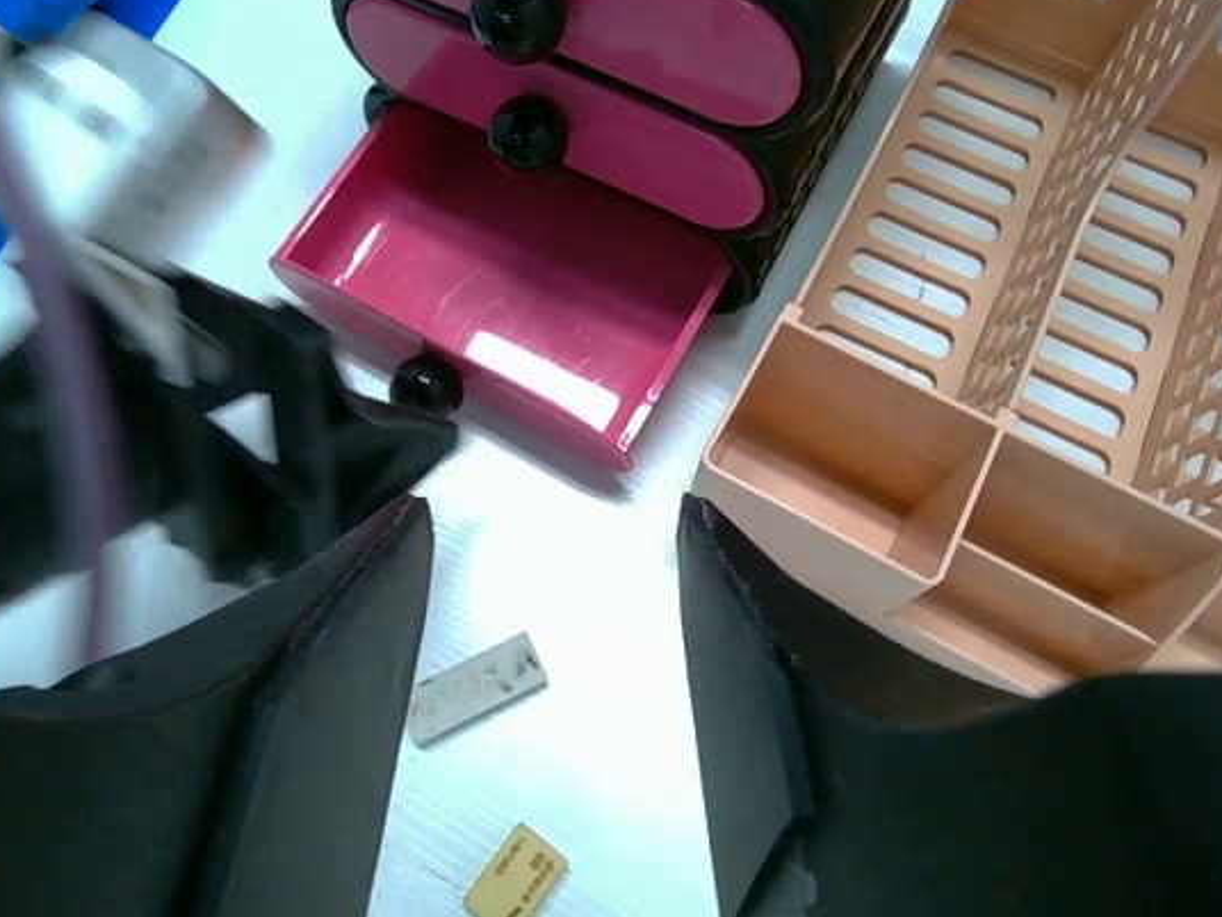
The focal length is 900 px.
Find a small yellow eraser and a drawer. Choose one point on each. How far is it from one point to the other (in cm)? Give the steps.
Small yellow eraser: at (527, 867), depth ≈ 31.1 cm
Drawer: at (548, 115), depth ≈ 32.7 cm
Gap in the image plane ≈ 26.8 cm
Depth gap = 32.7 − 31.1 = 1.6 cm
Total distance = √(gap in the image plane² + depth gap²) = √(26.8² + 1.6²) = 26.8 cm
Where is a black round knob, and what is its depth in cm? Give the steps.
Position in the image: (516, 12)
Opposite edges: (470, 12), (566, 12)
Size in pixels = 566 − 470 = 96 px
Actual size ≈ 3.0 cm
Depth = focal length × actual size / size in pixels = 900 × 3.0 / 96 = 28.1 cm
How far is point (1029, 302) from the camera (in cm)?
34.6
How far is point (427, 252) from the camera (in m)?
0.41
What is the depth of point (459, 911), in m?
0.32
